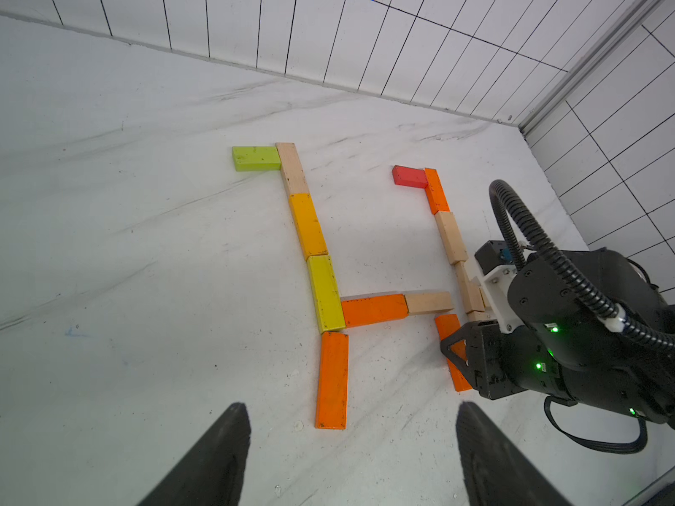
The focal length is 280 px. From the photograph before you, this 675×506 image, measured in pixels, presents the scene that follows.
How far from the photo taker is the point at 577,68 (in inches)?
25.40

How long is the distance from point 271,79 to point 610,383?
0.560 metres

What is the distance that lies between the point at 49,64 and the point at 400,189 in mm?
494

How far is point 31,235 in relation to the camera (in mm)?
282

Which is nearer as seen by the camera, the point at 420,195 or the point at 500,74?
the point at 420,195

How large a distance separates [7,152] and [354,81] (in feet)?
1.693

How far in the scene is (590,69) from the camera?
636mm

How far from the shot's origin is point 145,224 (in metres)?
0.320

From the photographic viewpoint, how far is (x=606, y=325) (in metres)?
0.162

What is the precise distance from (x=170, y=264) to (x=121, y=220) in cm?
7.0

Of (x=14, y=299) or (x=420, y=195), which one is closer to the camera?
(x=14, y=299)

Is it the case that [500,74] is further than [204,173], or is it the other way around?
[500,74]

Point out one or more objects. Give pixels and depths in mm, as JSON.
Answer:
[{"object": "orange leg", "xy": [332, 381], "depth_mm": 297}]

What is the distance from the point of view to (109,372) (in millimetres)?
255

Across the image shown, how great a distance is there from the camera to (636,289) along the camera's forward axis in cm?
16.7

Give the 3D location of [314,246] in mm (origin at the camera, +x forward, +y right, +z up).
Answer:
(361, -27, 7)

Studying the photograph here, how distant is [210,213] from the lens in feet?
1.147

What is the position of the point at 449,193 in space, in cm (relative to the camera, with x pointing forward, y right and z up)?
(52.0, 20.7, 10.2)
